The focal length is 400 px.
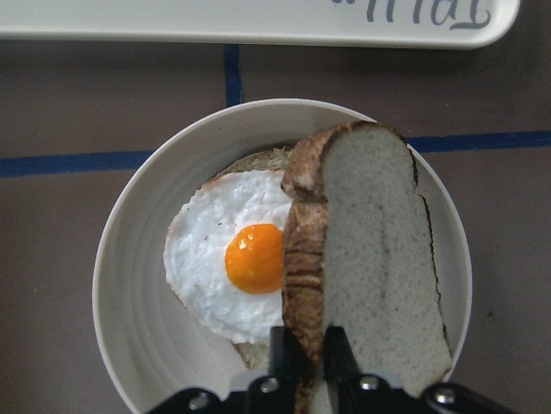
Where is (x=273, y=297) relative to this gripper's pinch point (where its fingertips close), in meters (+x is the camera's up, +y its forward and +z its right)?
(0.013, 0.041, -0.014)

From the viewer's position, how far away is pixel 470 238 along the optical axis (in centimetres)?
24.8

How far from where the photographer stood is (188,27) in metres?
0.222

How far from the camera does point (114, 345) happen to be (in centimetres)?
19.5

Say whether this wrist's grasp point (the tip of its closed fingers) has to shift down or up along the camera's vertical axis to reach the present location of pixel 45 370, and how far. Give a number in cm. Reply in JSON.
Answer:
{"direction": "down", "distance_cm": 2.9}

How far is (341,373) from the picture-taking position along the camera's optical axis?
12.3 cm

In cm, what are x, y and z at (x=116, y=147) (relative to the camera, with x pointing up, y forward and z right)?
(3.1, 21.8, -9.0)

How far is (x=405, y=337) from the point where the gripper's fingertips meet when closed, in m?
0.044

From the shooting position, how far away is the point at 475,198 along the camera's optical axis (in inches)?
9.76

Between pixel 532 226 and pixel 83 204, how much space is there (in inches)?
10.68

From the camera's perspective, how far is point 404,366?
0.537 ft

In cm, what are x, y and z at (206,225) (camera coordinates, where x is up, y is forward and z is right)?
(-1.1, 20.0, -3.7)

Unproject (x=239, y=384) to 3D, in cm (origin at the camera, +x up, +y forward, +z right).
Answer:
(-5.3, 11.8, -1.2)

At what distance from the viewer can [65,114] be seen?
0.704 feet

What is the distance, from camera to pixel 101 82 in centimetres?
21.7

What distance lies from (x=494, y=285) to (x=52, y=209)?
10.40 inches

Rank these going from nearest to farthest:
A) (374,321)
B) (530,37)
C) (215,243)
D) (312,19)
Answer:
(374,321) < (215,243) < (312,19) < (530,37)

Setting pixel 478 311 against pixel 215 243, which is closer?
pixel 215 243

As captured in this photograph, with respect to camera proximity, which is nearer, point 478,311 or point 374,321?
point 374,321

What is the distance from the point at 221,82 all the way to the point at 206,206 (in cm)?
7.5

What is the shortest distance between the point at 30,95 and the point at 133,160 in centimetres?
6.3

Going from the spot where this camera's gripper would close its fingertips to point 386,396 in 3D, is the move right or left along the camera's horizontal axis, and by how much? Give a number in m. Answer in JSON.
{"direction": "right", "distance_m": 0.018}

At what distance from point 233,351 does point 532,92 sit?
0.801 feet

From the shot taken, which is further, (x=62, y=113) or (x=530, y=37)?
(x=530, y=37)

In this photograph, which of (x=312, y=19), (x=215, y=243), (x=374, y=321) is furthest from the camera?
(x=312, y=19)

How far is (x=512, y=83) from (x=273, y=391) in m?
0.242

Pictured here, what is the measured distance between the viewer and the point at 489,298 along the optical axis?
250mm
